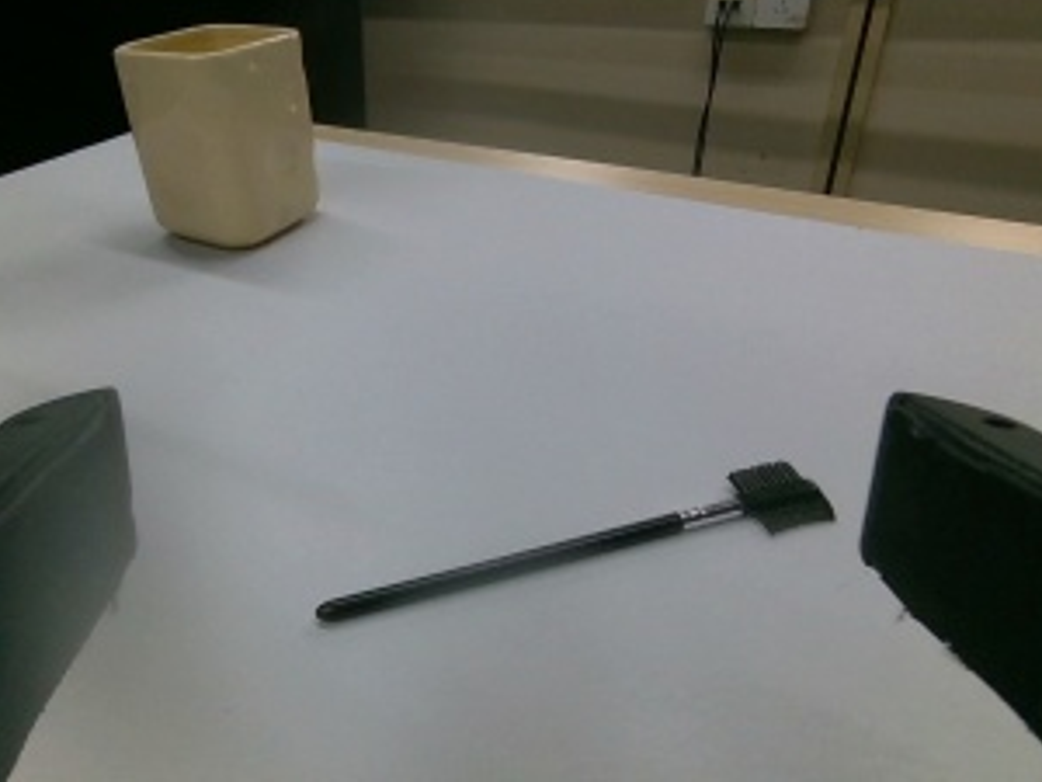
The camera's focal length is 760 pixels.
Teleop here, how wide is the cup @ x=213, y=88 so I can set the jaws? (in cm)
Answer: Probably around 9.8 centimetres.
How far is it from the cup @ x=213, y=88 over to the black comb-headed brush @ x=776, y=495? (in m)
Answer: It comes to 0.322 metres.
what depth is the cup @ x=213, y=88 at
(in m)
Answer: The depth is 0.386 metres.
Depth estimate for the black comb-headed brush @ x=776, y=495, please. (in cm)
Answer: 24.1 centimetres from the camera.
